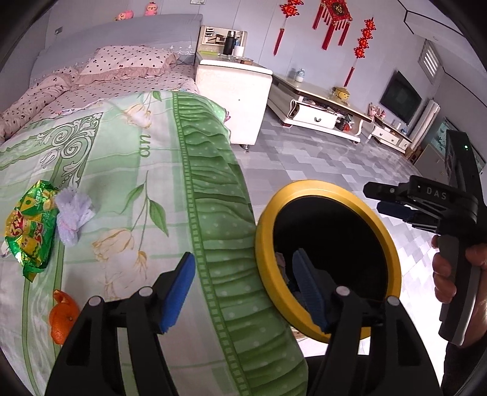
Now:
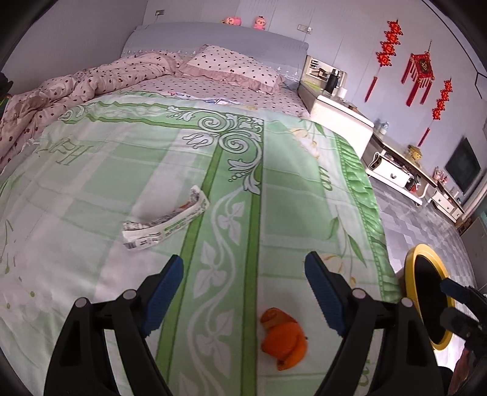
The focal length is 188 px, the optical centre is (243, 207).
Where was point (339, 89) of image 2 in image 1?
[235, 48]
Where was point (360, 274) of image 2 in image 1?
[155, 246]
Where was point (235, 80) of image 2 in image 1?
[125, 73]
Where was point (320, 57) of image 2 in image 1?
[217, 23]
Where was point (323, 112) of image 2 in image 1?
[210, 75]
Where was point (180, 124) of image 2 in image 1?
[41, 149]
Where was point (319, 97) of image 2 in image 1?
[202, 61]
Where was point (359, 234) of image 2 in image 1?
[170, 195]
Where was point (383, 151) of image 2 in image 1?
[301, 97]
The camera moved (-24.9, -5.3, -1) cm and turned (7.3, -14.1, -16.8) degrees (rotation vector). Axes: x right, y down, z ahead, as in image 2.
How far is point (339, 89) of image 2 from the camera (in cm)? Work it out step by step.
Same point in image 1: (235, 48)
Lens distortion: too large to triangulate
Estimated depth ≈ 121.0 cm
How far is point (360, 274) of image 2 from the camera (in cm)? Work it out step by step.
Same point in image 1: (155, 246)
Lens distortion: too large to triangulate
Estimated depth ≈ 23.5 cm
